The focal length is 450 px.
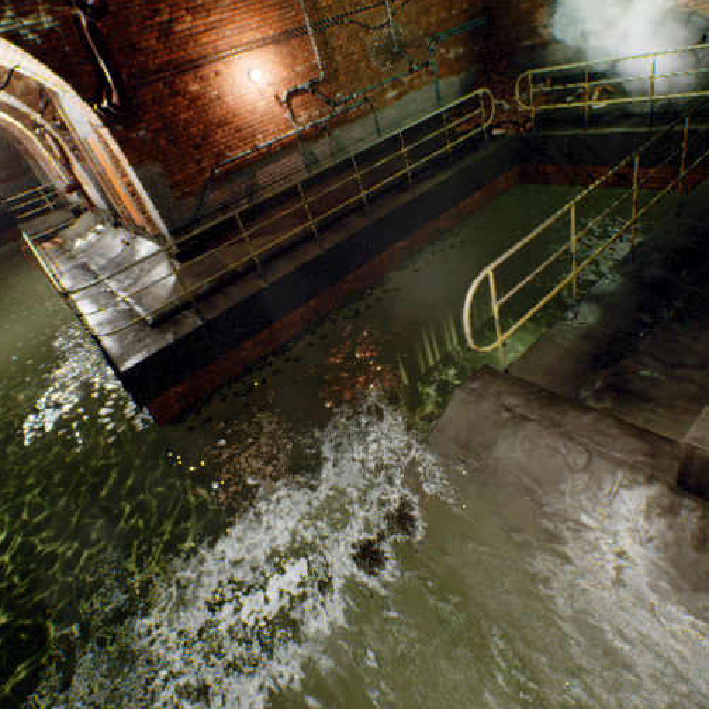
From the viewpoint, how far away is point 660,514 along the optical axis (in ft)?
9.33

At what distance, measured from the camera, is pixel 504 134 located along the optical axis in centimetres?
1091

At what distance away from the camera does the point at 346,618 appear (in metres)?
3.60

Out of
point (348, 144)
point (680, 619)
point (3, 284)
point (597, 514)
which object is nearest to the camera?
point (680, 619)

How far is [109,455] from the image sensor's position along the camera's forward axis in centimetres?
1372

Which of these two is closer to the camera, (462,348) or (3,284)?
(462,348)

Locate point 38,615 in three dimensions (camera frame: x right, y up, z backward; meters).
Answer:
(-6.86, -5.64, -10.24)

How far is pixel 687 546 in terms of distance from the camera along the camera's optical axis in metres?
2.71

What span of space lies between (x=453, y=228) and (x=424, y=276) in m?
1.34

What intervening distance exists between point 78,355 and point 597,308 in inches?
809

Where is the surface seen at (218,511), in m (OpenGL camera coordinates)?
(-2.86, -3.29, -9.79)

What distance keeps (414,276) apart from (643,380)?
6.65 meters

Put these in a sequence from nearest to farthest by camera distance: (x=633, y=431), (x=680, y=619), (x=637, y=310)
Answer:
1. (x=680, y=619)
2. (x=633, y=431)
3. (x=637, y=310)

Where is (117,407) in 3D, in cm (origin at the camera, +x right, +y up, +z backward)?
(-784, -170, -1517)

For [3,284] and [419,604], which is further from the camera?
[3,284]

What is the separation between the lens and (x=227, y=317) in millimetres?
7496

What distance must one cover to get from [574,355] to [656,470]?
1601mm

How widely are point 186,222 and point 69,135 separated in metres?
5.61

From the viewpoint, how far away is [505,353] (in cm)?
1179

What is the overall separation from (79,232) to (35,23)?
1011cm

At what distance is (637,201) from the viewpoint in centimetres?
936

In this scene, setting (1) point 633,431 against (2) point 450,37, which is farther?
(2) point 450,37

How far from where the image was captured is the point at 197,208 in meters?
8.84
